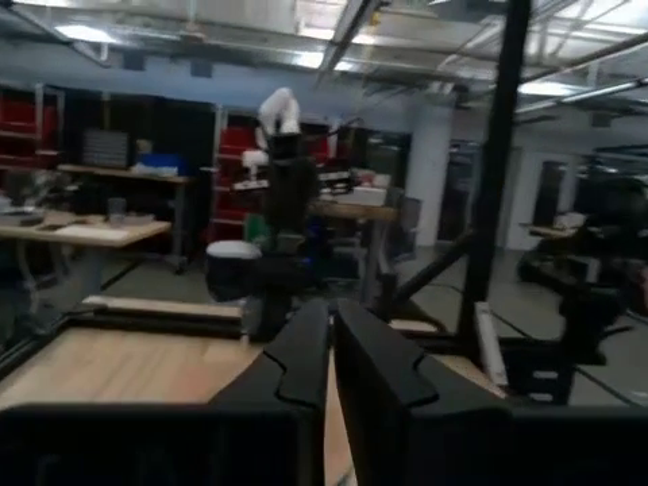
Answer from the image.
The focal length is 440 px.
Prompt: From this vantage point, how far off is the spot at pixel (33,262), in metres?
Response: roughly 2.345 metres

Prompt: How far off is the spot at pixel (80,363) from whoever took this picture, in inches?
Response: roughly 24.0 inches

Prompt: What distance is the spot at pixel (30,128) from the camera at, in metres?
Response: roughly 3.756 metres

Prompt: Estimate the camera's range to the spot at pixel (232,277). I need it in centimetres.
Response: roughly 259.3 centimetres

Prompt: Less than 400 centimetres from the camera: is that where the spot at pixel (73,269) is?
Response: yes

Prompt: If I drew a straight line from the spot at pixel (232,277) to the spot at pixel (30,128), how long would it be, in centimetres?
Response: roughly 269.4 centimetres

